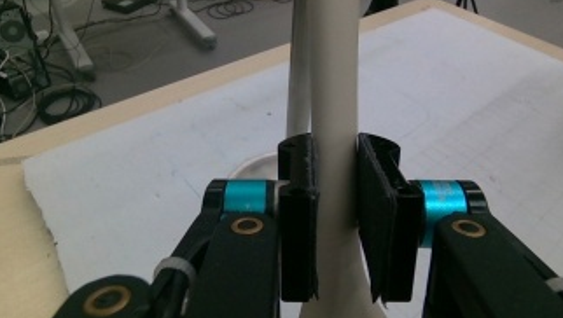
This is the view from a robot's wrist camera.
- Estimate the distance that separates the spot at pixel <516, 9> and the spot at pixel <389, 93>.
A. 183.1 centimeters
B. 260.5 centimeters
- B
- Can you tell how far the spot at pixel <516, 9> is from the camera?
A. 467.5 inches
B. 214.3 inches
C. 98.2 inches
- C
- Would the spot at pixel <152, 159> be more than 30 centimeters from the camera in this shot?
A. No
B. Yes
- B
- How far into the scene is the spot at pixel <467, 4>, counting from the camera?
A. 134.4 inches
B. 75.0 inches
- B
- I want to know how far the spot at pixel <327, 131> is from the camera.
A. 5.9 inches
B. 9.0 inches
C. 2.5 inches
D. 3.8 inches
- D
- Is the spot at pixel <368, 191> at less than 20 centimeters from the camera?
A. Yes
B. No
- A
